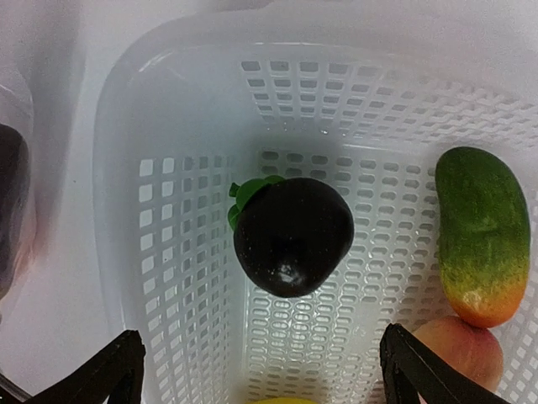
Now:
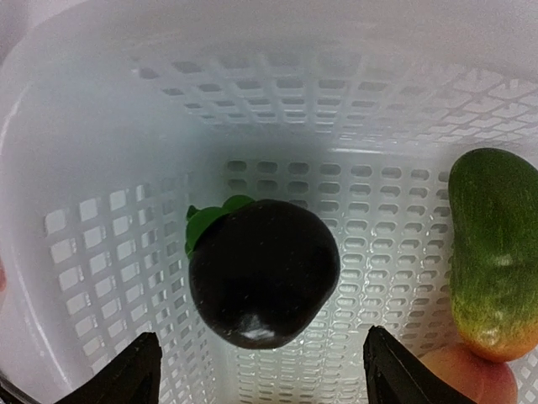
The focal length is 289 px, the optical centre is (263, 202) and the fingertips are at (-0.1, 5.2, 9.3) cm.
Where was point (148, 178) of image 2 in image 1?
[208, 152]
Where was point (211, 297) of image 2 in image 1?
[257, 245]
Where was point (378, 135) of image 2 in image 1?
[383, 134]
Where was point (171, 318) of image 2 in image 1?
[207, 276]
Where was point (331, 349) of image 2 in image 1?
[338, 322]
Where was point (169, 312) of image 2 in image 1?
[206, 272]
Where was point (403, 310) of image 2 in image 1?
[400, 285]
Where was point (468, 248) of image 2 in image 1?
[451, 220]
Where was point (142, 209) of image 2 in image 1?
[201, 176]
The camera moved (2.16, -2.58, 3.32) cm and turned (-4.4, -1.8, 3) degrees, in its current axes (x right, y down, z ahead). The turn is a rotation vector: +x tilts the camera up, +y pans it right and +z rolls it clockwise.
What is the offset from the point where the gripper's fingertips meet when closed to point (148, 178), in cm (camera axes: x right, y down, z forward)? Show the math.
Match in image 1: (208, 152)
Lens distortion: too large to triangulate
Depth by eye ≈ 11.2 cm
Right of the camera ≈ -4.7 cm
Down from the camera ≈ -1.0 cm
From the fingertips = (right, down, depth) − fingertips = (-4.7, -1.0, 11.2) − (-0.1, 5.2, 9.3) = (-4.6, -6.2, 1.9) cm
Between the fingers? no
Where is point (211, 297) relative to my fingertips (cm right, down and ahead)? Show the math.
Match in image 1: (257, 245)
Lens distortion: small
With the camera's turn undone = (257, 245) rotated by (4.4, 1.8, -3) degrees = (268, 223)
Shift in y = 223 − 297 = -74 px
Pixels from centre = 223 − 202 = 21 px
Depth = (focal length × move down − pixels from centre × move ahead) ÷ shift = (289 × (-2.58) − 21 × 3.32) ÷ (-74) = (-745.62 − 69.72) ÷ (-74) = -815.34 ÷ (-74) = 11.0 cm
Right of the camera ≈ -2.1 cm
Down from the camera ≈ 3.8 cm
From the fingertips = (right, down, depth) − fingertips = (-2.1, 3.8, 11.0) − (-0.1, 5.2, 9.3) = (-2.0, -1.4, 1.7) cm
Between the fingers? no
